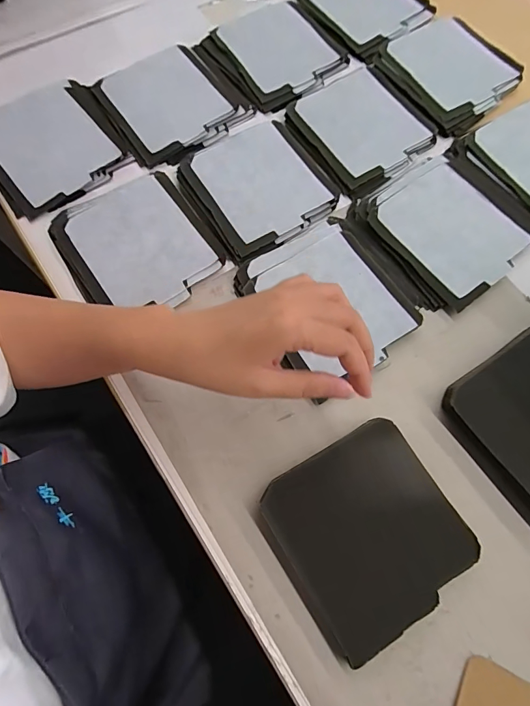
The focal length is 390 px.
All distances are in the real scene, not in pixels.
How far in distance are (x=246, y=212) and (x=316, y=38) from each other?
0.270m

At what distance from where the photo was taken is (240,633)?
1.310 feet

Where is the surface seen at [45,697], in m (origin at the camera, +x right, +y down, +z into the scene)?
(-0.126, 0.200, 0.218)

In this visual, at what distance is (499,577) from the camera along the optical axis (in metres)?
0.298

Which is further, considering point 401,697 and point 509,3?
point 509,3

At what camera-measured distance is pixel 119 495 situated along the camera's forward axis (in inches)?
15.73

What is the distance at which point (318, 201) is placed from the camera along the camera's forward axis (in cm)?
41.5

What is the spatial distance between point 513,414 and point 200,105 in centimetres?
44.6

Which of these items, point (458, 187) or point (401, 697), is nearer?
point (401, 697)

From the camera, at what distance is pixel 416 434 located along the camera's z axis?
13.34 inches

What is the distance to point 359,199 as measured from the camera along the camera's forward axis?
0.425 meters

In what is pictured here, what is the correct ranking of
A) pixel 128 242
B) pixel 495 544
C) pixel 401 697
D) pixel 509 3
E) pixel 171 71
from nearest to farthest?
pixel 401 697
pixel 495 544
pixel 128 242
pixel 171 71
pixel 509 3

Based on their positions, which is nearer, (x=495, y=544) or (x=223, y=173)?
(x=495, y=544)

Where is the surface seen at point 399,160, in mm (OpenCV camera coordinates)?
(147, -206, 439)

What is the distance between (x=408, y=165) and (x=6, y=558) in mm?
493

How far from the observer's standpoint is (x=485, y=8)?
52.8 cm

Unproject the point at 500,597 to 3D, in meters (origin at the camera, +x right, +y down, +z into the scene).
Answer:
(0.183, 0.190, 0.293)

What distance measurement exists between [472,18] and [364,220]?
34.8 centimetres

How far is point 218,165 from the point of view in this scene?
0.434 m

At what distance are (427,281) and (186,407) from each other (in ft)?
0.853

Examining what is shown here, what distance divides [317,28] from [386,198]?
261mm

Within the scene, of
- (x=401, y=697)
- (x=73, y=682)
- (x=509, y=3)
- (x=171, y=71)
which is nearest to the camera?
(x=73, y=682)

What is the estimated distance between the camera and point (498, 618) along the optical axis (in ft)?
0.945
